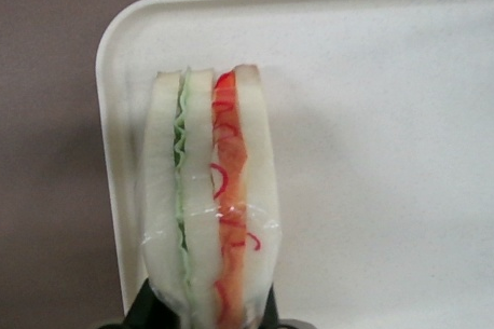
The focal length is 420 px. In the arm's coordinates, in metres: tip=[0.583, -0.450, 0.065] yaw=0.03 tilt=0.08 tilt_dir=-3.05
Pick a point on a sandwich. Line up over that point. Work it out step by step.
Sandwich: pixel (209, 214)
Going straight down, the gripper lands at: (210, 299)
Gap right in the image: about 0.003 m
Gap up in the image: about 0.041 m
Image right, in the arm's axes = (cos(yaw), sin(yaw)) = (cos(0.03), sin(0.03)) = (1.000, 0.030)
Image up, in the arm's axes = (-sin(yaw), cos(yaw)) = (-0.030, 1.000)
Move = gap right * image right + gap up * image up = 0.003 * (1.000, 0.030) + 0.041 * (-0.030, 1.000) = (0.002, 0.041) m
Goal = tip + move = (0.583, -0.450) + (0.002, 0.041) = (0.585, -0.409) m
Distance to move = sqrt(0.002^2 + 0.041^2) = 0.041 m
Already lined up (within 0.02 m)? 0.041 >= 0.02, so no
